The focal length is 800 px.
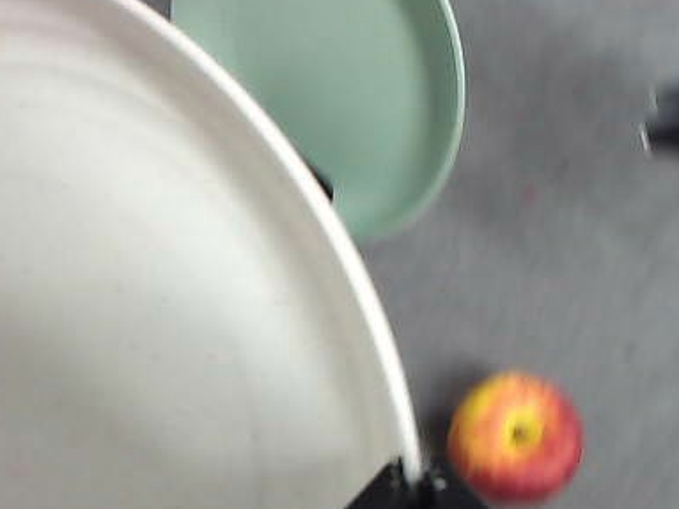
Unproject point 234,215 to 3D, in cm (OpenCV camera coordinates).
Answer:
(-2.0, -0.7, 16.0)

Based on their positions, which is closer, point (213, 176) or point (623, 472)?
point (213, 176)

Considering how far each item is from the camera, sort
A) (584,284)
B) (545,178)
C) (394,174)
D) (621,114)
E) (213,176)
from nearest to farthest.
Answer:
(213,176) < (394,174) < (584,284) < (545,178) < (621,114)

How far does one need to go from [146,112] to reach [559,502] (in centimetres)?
37.8

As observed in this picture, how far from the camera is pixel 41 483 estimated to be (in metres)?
0.179

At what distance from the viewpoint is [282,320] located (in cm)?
15.8

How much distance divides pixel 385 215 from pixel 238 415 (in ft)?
1.044

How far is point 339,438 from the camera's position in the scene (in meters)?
0.154

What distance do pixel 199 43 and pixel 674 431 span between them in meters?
0.377

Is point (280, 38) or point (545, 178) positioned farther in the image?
point (545, 178)

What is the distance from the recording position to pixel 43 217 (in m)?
0.173

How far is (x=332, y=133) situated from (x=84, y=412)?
0.333 m

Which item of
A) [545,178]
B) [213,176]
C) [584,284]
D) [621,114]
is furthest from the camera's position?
[621,114]

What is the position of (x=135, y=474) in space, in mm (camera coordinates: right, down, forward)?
(-43, 46, 171)

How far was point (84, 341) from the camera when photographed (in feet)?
0.567

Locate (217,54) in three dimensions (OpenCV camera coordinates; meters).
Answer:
(-0.072, -0.120, 0.507)

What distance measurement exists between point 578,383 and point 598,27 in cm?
31.3

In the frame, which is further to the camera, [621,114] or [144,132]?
[621,114]

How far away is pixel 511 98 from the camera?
24.01 inches

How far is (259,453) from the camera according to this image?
16.1 centimetres

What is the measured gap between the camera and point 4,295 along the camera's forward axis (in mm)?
178

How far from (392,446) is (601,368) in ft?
1.310

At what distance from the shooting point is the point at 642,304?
1.739ft
